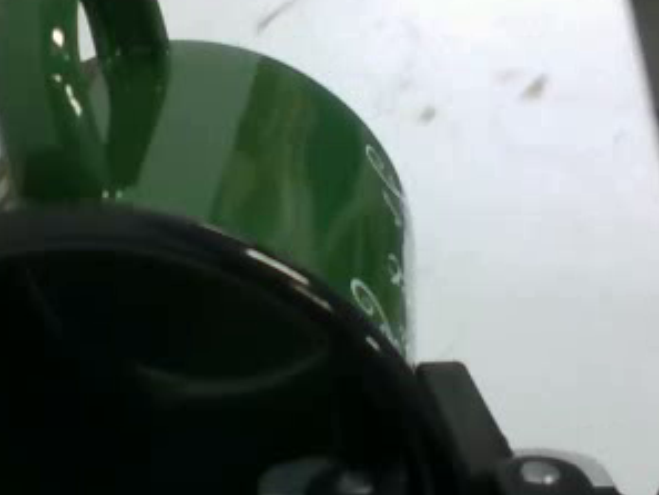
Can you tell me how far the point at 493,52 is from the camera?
555 mm

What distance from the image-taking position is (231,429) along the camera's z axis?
0.751 feet

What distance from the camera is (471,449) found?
0.547 ft

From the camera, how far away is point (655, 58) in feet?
5.317

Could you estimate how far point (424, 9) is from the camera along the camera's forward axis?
56.2 cm

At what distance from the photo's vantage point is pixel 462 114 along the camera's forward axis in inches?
20.75

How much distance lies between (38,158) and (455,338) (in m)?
0.308

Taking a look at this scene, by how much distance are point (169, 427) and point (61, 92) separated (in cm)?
8.5

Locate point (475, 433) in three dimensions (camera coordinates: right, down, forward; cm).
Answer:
(1.8, 2.4, 17.1)

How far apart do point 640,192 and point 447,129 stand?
0.247 feet

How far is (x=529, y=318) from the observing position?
0.471 meters

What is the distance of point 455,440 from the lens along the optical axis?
0.554 feet

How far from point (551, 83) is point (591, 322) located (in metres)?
0.118

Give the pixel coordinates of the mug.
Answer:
[207,307]

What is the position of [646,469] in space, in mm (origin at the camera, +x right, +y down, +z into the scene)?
(101, 71, 444)
